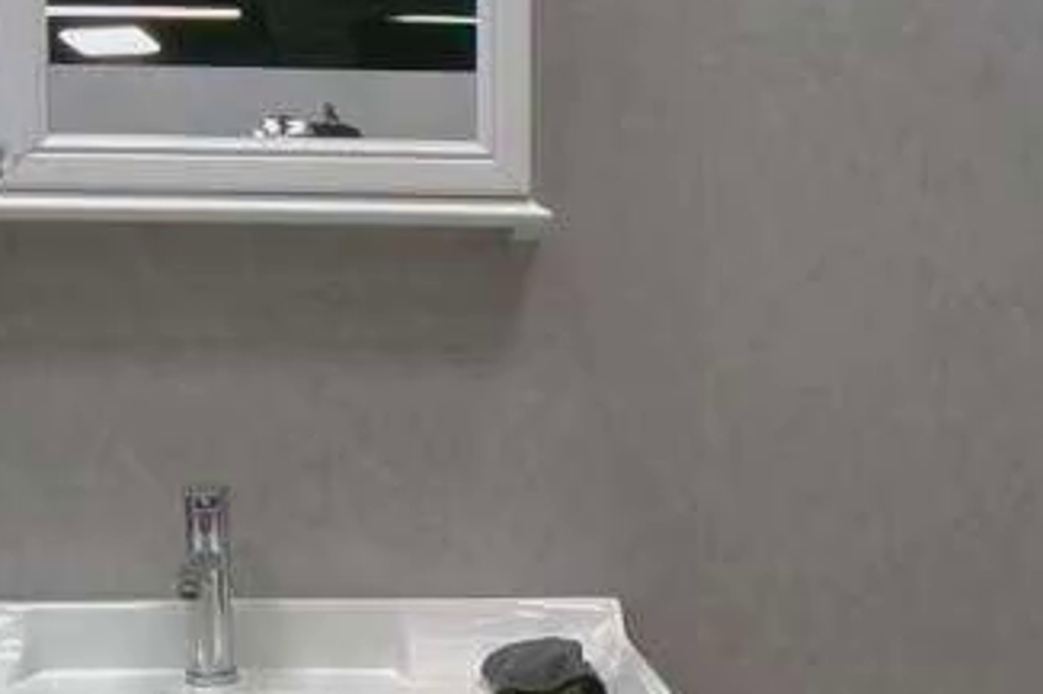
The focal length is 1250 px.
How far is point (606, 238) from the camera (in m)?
1.240
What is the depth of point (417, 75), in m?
1.134
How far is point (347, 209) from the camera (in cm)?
111.0
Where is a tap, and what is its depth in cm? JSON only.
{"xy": [206, 503], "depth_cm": 114.2}
